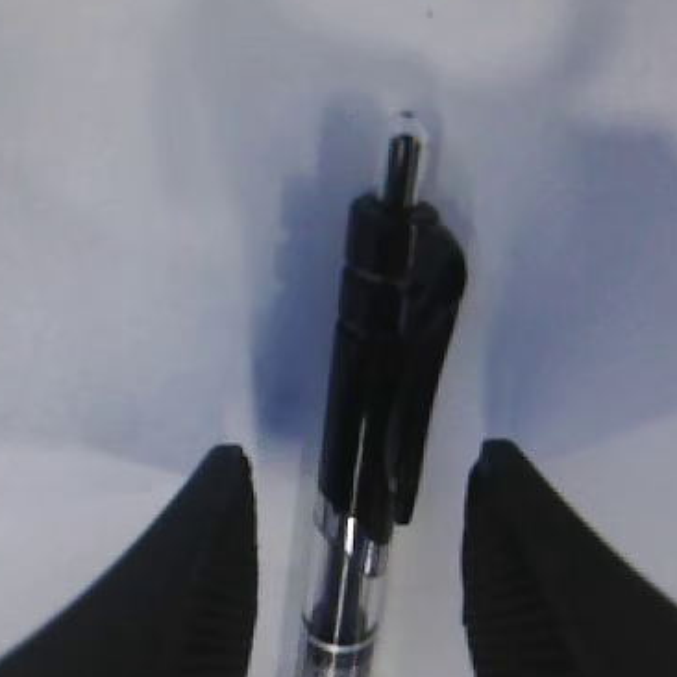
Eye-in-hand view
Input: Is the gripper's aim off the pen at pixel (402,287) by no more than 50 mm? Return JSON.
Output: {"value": true}
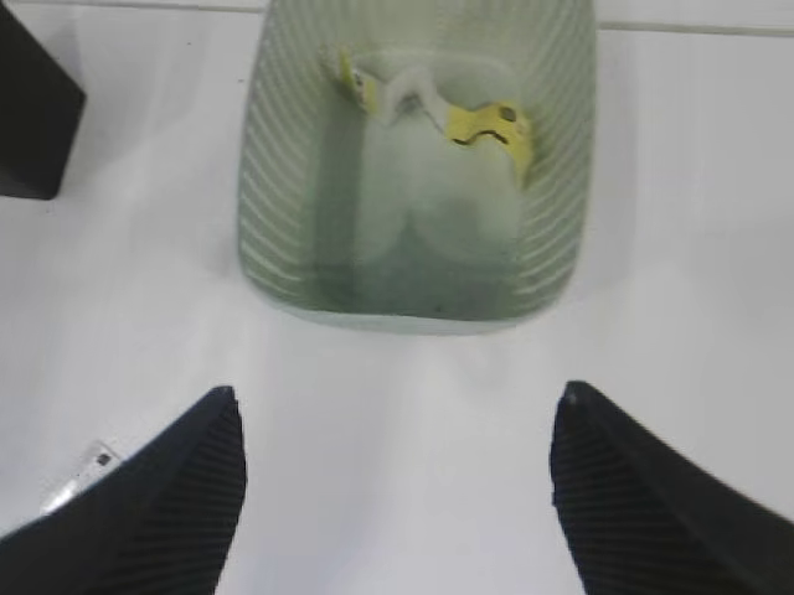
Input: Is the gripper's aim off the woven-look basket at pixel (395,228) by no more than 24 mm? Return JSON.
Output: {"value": false}
